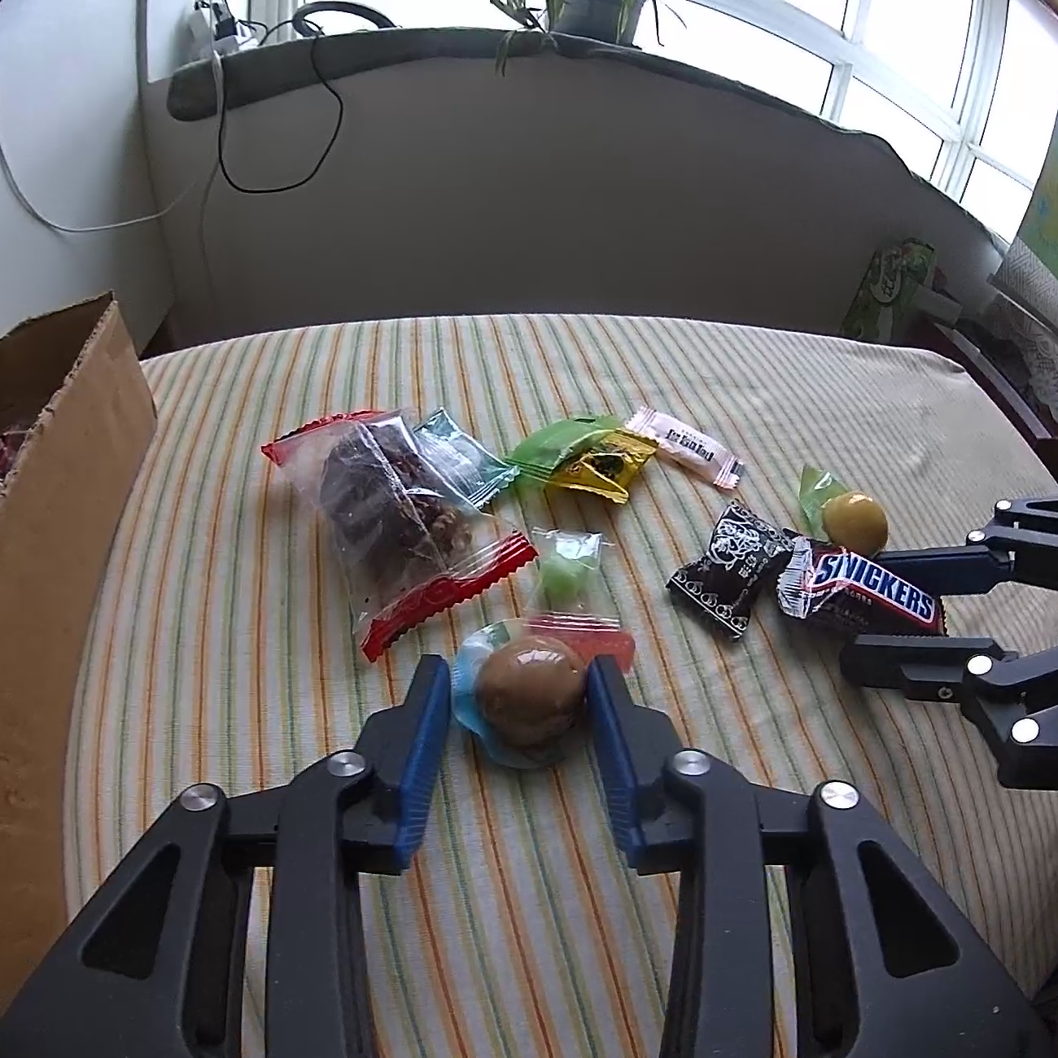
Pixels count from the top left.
### I'm trying to tell which is farther from the camera, the brown ball candy at pixel (855, 523) or the brown round candy at pixel (530, 681). Reply in plain English.
The brown ball candy, it's more distant.

### Let's figure out how wide the brown round candy at pixel (530, 681) is. Reply in plain English.
1.1 inches

### What's the depth of the green wrapper at pixel (819, 487) in this frame? Reply in plain English.
Close to 7.1 inches.

